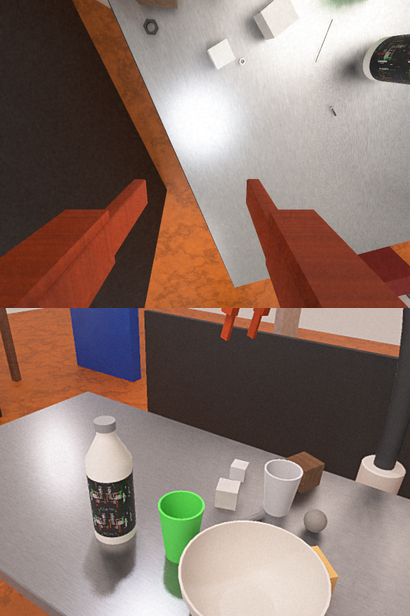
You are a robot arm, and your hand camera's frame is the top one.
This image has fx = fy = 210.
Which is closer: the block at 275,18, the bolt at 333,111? The block.
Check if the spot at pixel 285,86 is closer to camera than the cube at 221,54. No.
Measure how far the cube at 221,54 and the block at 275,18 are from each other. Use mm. Roughly 87 millimetres.
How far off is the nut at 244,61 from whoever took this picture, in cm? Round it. Roughly 34 centimetres.
